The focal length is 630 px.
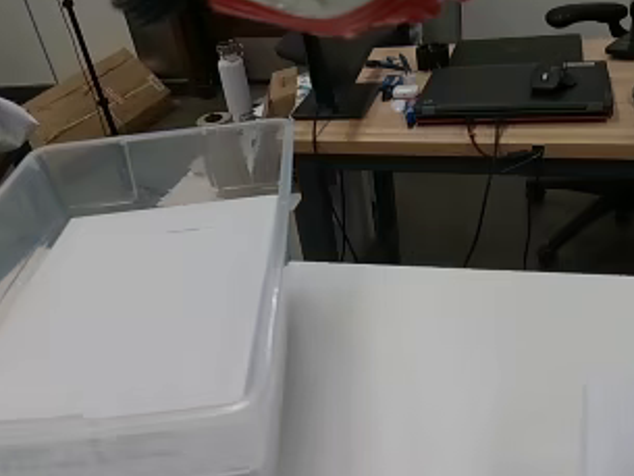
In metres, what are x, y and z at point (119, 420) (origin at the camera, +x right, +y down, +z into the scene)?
(-0.112, 0.104, 0.362)

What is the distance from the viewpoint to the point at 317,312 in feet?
2.37

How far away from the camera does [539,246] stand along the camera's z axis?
2.15 metres

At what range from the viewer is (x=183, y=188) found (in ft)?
2.27

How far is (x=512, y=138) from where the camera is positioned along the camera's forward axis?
116.3cm

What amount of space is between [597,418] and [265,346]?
0.23 meters

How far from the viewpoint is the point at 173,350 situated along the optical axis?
471mm

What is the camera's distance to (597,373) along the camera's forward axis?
0.59 metres

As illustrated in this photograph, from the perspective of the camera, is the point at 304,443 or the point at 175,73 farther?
the point at 175,73

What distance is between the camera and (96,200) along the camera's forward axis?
2.264 ft

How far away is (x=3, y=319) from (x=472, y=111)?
94.2cm

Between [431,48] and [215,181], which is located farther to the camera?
[431,48]

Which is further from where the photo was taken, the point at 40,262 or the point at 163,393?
the point at 40,262

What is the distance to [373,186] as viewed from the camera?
2134 millimetres

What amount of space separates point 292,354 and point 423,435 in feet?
0.56

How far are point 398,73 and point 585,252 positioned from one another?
97.9 cm

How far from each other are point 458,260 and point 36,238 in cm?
169.3

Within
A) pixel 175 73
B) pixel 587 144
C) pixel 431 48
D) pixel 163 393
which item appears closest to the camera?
pixel 163 393

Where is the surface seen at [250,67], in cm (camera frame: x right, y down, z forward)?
(-40.3, -103.7, 383.6)

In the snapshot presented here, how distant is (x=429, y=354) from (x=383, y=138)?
684 mm

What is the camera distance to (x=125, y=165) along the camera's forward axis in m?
0.67

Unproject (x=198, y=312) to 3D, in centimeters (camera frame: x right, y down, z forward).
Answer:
(-9.4, 6.0, 50.2)

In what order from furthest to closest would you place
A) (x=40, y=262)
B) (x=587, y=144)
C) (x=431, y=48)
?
(x=431, y=48) → (x=587, y=144) → (x=40, y=262)
